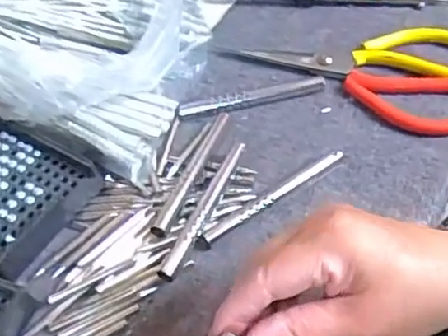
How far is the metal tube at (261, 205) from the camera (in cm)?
39.1
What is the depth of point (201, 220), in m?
0.384
